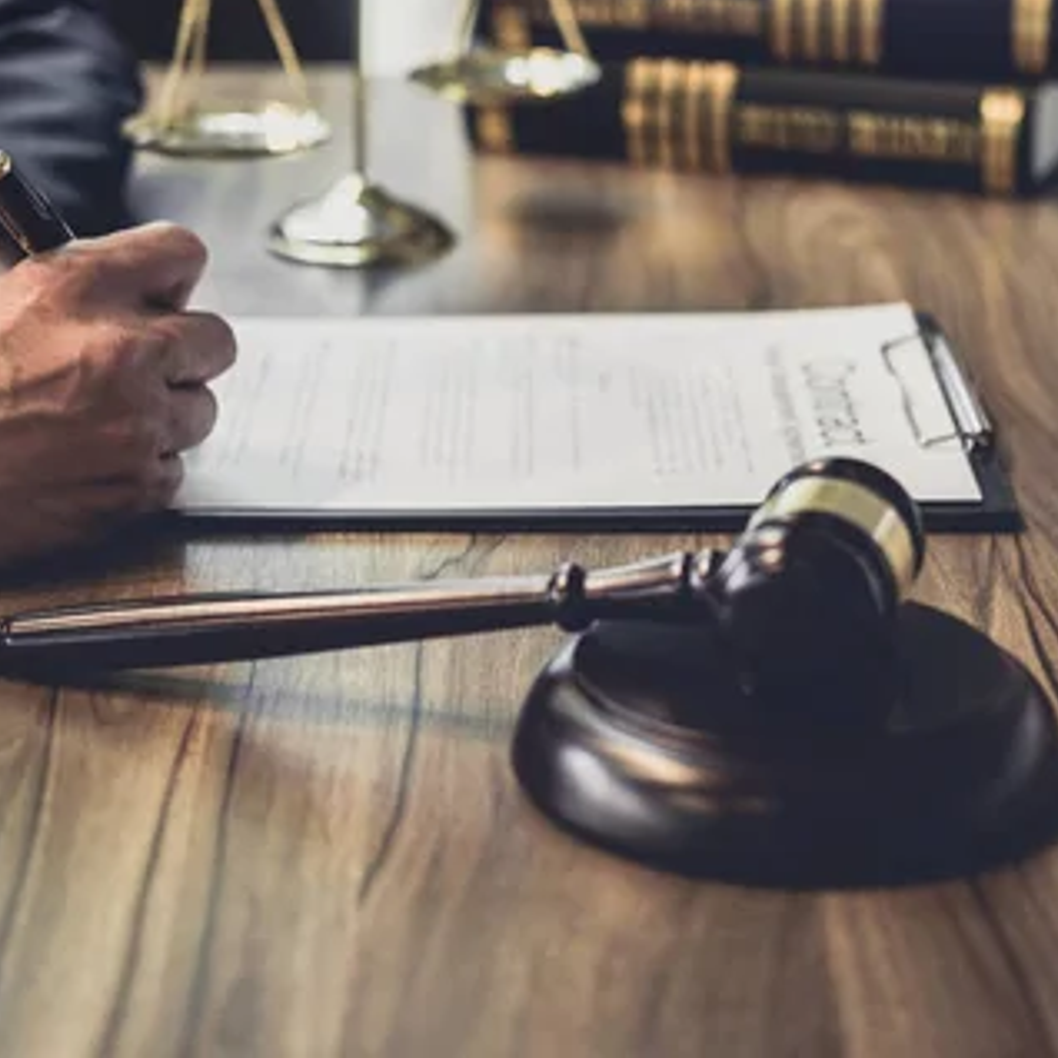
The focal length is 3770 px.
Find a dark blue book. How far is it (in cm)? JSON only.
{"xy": [816, 124], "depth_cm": 141.6}
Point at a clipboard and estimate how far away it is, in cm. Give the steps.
Location: (597, 497)
Edges: (197, 450), (989, 417)
Size in the image = √((989 - 197)² + (450 - 417)²) = 793 px
Actual size ≈ 22.8 cm
Distance from the camera = focal length · actual size / size in the image = 3770 · 22.8 / 793 = 108.4 cm
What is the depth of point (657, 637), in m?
0.908
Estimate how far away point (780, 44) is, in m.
1.407
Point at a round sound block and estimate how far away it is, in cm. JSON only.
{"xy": [800, 773], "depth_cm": 86.7}
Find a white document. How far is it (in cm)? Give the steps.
Location: (570, 414)
Edges: (191, 454), (943, 400)
Size in the image = √((943 - 191)² + (454 - 400)²) = 754 px
Actual size ≈ 22.3 cm
Distance from the camera = focal length · actual size / size in the image = 3770 · 22.3 / 754 = 111.5 cm
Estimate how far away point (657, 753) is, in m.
0.876
